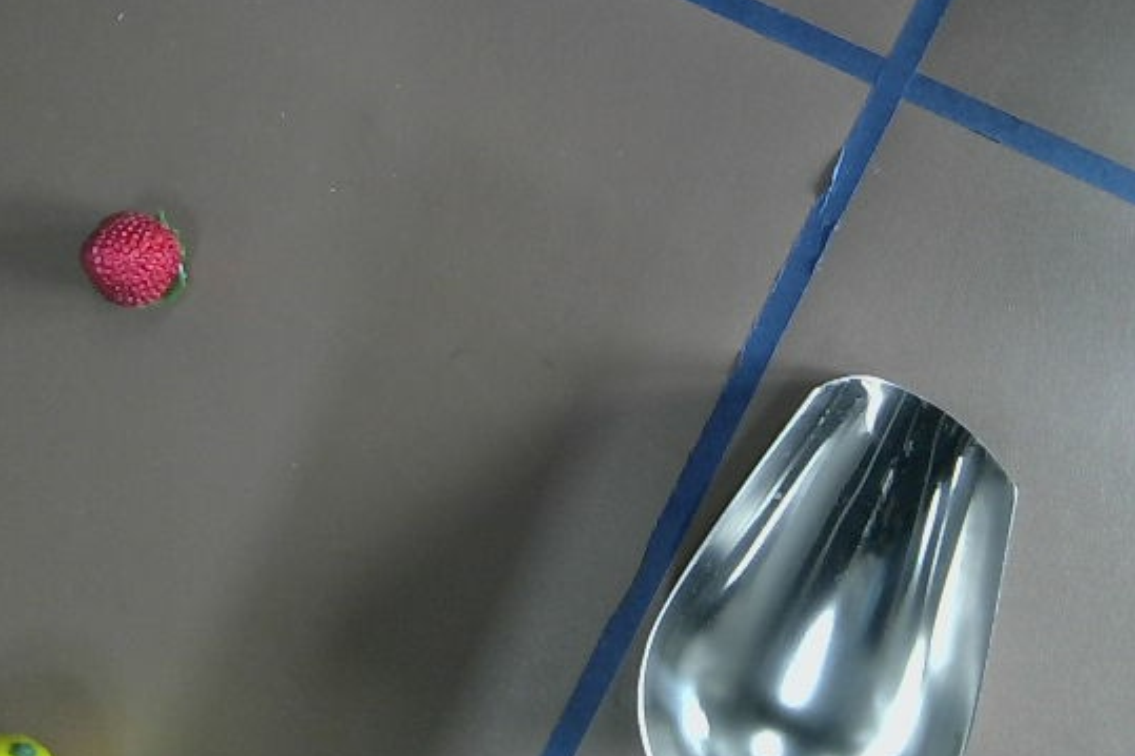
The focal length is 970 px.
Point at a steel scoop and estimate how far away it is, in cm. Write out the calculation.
Location: (839, 597)
Opposite edges: (692, 558), (994, 614)
Apparent span = sqrt((994 - 692)^2 + (614 - 558)^2) = 307 px
Actual span: about 9.6 cm
Depth = focal length * actual span / apparent span = 970 * 9.6 / 307 = 30.3 cm
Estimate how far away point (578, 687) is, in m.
0.329
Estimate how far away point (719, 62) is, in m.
0.329
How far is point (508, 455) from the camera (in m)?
0.333
